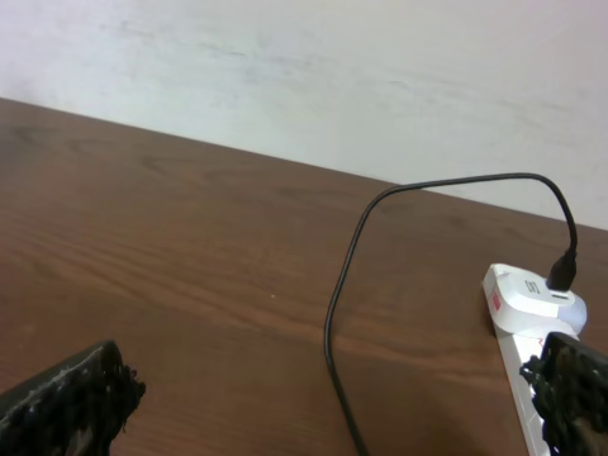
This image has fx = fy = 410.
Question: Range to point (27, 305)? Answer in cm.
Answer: 32.2

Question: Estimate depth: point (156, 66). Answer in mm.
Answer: 608

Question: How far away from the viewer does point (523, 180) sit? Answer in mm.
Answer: 571

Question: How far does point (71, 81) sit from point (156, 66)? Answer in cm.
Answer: 15.2

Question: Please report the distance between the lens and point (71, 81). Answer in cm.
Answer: 65.0

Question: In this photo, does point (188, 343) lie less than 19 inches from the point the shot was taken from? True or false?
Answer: True.

